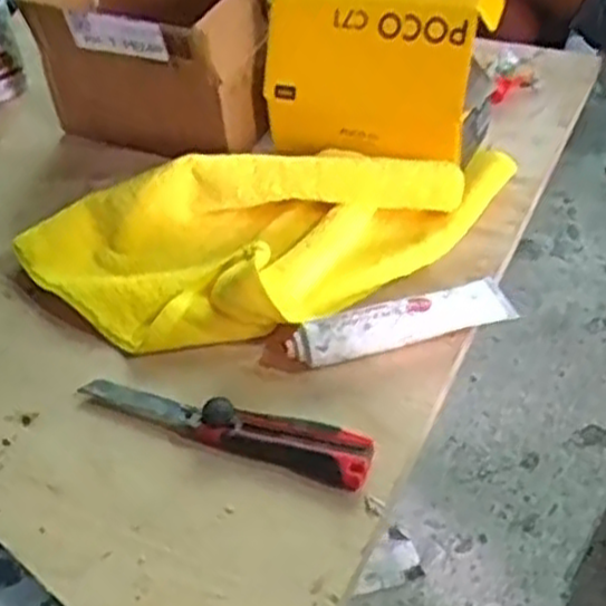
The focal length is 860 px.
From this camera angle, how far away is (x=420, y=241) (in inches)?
28.82

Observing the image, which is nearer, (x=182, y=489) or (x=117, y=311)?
(x=182, y=489)

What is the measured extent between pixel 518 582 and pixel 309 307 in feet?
1.524

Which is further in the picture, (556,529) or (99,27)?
(556,529)

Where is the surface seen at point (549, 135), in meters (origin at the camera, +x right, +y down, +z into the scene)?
(0.253, -0.171, 0.897)

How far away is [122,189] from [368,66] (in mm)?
242

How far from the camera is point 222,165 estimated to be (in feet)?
2.451

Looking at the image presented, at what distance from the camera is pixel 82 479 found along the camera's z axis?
0.590 m

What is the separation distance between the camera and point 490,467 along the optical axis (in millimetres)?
1052

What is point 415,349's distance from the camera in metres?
0.642

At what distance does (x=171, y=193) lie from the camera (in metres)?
0.759

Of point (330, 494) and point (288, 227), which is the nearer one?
point (330, 494)

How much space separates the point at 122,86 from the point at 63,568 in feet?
1.539

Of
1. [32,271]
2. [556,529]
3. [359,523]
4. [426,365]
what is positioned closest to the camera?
[359,523]

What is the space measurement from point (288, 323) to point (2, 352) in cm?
23.4

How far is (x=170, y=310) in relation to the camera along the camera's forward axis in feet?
2.212

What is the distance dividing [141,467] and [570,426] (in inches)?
26.51

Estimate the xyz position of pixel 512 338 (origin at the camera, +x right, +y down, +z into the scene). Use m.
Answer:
(0.293, 0.050, 1.201)

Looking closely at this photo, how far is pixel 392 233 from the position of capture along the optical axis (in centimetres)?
73.0

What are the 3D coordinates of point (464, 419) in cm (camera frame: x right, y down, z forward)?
(21.1, 15.1, 111.2)

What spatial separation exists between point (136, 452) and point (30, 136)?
1.528 feet

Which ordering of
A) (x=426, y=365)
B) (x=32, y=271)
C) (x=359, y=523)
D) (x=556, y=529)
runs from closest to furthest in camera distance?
(x=359, y=523)
(x=426, y=365)
(x=32, y=271)
(x=556, y=529)

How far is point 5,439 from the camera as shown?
618 millimetres
